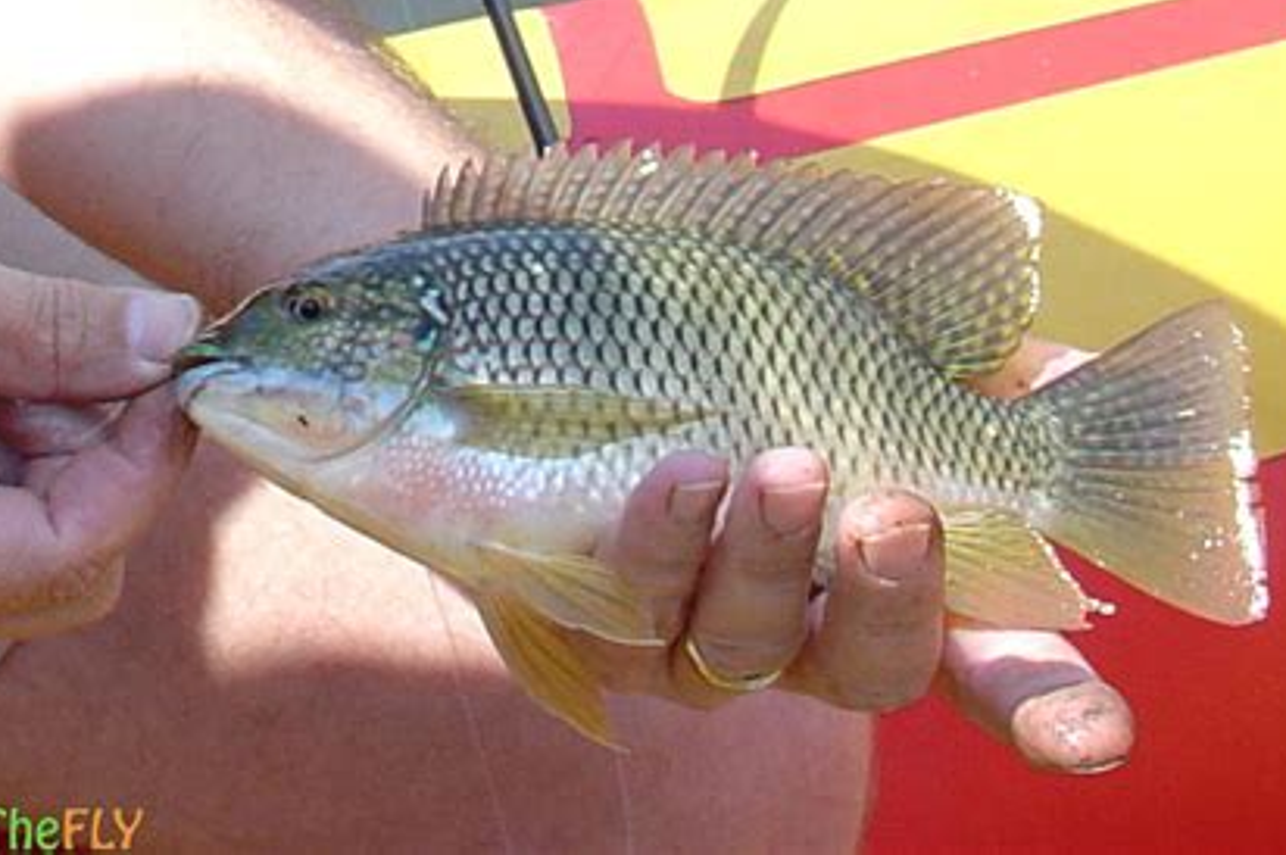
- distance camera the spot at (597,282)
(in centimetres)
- 66.5 cm
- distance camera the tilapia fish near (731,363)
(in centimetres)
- 67.0 cm
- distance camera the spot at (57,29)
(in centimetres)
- 85.0 cm
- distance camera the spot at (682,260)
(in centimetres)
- 67.8 cm
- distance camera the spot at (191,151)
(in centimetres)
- 83.3 cm
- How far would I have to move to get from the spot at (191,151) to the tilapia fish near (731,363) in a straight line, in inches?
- 8.3 in
